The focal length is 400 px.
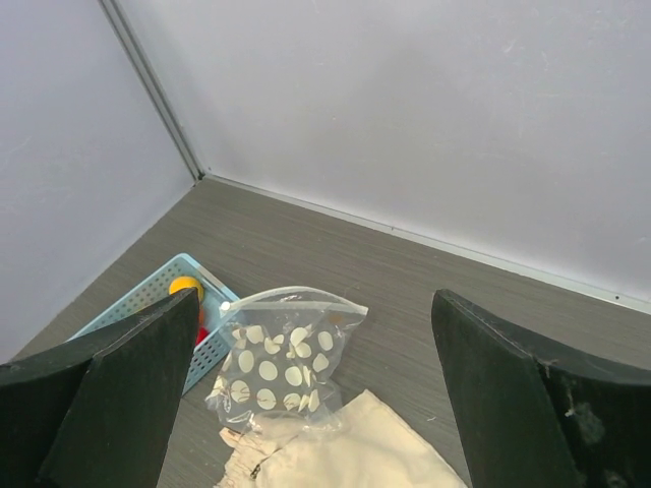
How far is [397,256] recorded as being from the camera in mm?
793

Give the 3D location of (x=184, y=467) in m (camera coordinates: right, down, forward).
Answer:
(-0.207, 0.334, 0.604)

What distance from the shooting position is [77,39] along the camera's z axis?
782mm

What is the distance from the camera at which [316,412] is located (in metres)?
0.56

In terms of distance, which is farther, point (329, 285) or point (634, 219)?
point (329, 285)

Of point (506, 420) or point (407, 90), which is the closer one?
point (506, 420)

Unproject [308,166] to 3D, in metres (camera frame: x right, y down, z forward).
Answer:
(-0.025, -0.178, 0.867)

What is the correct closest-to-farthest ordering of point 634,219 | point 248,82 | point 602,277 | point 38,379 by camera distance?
point 38,379
point 634,219
point 602,277
point 248,82

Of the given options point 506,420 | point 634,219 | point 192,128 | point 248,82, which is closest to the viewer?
point 506,420

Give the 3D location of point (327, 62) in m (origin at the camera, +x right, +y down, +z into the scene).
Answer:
(0.011, -0.304, 0.651)

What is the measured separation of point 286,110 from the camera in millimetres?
778

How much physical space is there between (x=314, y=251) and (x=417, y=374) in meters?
0.33

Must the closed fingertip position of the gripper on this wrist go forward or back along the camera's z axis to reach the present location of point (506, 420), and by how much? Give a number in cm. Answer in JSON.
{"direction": "back", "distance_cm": 5.8}

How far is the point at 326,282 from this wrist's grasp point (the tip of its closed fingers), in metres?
0.64

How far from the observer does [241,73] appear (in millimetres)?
772

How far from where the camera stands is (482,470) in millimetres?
105

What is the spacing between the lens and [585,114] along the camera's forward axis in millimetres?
500

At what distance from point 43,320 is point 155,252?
287mm

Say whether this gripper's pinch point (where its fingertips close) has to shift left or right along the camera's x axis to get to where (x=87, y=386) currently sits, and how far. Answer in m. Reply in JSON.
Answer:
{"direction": "left", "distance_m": 0.044}

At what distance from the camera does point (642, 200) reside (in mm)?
538

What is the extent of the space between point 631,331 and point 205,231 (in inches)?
33.12

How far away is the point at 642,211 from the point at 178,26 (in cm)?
84.6

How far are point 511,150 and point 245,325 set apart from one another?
1.588 ft

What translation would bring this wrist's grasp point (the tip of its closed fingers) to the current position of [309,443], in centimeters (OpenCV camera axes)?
(-1.2, 25.5, 40.5)

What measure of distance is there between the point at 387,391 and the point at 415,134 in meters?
0.42

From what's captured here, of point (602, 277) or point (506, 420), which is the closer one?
point (506, 420)

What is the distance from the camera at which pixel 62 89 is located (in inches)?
31.01
